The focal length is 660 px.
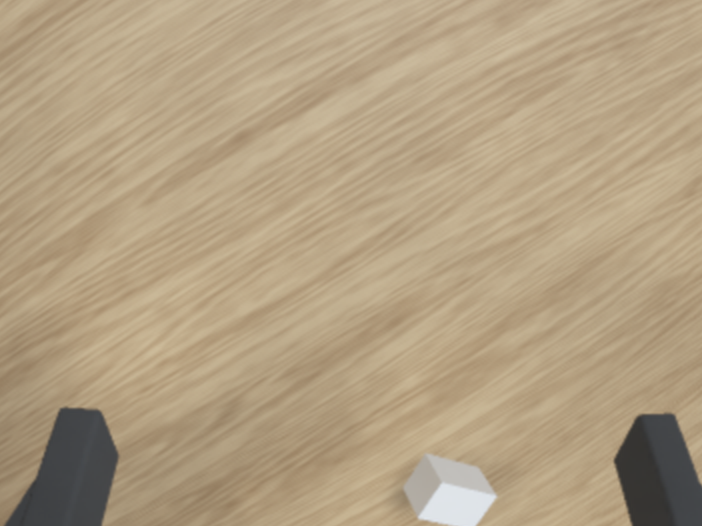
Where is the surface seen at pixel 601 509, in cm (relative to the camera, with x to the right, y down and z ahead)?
(13.0, 12.5, 31.0)

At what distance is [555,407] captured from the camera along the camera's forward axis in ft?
0.899

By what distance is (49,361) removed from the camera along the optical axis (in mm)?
211

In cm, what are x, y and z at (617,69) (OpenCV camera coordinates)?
(9.7, -7.2, 22.4)

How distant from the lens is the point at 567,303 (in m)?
0.255

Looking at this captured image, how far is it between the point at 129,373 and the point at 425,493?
125mm

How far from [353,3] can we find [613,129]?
0.108 meters

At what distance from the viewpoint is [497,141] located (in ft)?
0.732

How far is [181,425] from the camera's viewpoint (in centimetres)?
23.2

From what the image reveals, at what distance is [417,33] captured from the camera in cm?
20.3

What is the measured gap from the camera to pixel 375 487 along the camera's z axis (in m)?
0.265

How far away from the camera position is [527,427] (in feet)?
0.899
